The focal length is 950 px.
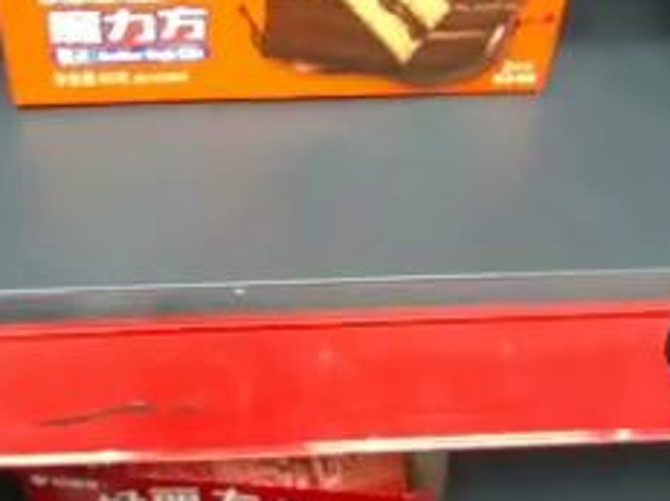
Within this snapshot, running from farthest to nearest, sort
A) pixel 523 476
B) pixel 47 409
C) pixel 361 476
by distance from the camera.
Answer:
pixel 523 476
pixel 361 476
pixel 47 409

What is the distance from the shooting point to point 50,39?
293 millimetres

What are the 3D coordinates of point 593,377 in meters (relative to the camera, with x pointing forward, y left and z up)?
(0.264, -0.070, -0.035)

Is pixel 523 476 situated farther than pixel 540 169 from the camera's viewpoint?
Yes

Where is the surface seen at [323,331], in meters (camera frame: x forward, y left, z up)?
(0.250, 0.004, -0.022)

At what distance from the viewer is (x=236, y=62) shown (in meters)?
0.306

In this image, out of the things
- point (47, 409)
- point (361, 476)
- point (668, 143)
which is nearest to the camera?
point (47, 409)

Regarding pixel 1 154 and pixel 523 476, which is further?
pixel 523 476

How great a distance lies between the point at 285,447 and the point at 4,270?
9.1 centimetres

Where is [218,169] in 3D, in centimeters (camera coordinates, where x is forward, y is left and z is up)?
(28.9, 3.6, 2.4)

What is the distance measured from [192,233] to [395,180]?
0.210 feet

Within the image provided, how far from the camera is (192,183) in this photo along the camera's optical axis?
28.3 centimetres

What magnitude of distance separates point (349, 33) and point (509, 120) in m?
0.058

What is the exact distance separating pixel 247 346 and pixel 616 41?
0.190 m

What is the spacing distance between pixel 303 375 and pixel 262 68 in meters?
0.107

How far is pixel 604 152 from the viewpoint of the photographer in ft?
1.003

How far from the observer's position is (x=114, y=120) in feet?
1.005

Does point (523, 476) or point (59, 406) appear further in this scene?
point (523, 476)

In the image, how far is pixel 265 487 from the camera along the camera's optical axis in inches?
21.77

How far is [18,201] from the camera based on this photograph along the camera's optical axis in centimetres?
27.4

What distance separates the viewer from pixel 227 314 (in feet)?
0.825

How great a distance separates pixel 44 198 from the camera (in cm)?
27.4

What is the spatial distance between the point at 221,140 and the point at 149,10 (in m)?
0.045
